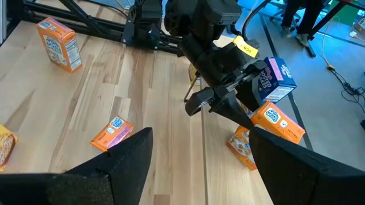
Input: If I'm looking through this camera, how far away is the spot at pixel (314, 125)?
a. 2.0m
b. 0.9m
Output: a
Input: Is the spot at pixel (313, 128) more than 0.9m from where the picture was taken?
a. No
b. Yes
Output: b
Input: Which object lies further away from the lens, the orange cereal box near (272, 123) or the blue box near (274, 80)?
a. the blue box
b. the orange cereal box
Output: a
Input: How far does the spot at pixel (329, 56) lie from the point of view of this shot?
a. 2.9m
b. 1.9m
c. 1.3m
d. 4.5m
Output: a
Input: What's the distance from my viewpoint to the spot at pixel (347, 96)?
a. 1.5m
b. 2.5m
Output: b
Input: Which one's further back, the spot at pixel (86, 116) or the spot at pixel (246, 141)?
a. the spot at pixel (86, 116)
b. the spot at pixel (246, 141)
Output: a
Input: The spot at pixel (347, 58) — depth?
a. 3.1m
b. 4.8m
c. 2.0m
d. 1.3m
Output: a
